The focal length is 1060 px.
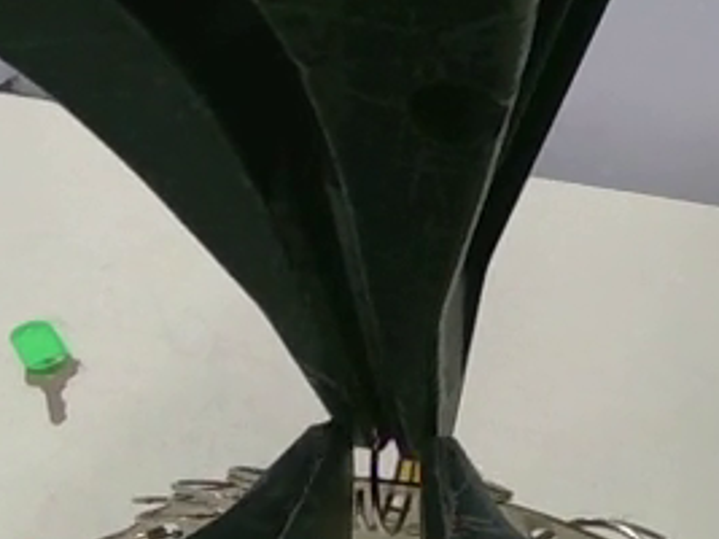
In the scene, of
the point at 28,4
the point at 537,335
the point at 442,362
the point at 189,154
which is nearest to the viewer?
the point at 28,4

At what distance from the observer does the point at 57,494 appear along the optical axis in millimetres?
472

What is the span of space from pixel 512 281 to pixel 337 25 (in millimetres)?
514

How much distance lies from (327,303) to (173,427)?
1.291 feet

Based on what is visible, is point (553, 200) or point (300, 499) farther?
point (553, 200)

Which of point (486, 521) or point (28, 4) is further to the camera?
point (486, 521)

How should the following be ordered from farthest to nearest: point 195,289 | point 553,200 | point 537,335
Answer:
point 553,200, point 195,289, point 537,335

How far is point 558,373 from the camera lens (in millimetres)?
517

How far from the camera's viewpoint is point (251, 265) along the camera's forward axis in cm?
12.1

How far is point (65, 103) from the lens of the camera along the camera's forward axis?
10.0 centimetres

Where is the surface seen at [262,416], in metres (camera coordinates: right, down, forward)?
(-0.046, 0.070, 0.506)

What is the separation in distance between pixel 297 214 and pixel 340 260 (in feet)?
0.038

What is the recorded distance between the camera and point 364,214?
107mm

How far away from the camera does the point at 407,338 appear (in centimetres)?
12.5

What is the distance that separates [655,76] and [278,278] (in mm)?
591

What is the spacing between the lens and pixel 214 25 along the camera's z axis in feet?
0.307

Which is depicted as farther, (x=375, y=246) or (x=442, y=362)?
(x=442, y=362)

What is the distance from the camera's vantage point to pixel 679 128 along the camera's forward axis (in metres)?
0.676

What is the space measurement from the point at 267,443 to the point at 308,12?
0.426 meters

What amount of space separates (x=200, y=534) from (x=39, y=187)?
644 mm

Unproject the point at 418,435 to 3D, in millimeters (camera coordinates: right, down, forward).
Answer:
(8, 23, 144)

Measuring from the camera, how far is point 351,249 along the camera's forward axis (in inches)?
4.66

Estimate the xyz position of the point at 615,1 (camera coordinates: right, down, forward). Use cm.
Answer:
(15.8, -16.4, 65.4)
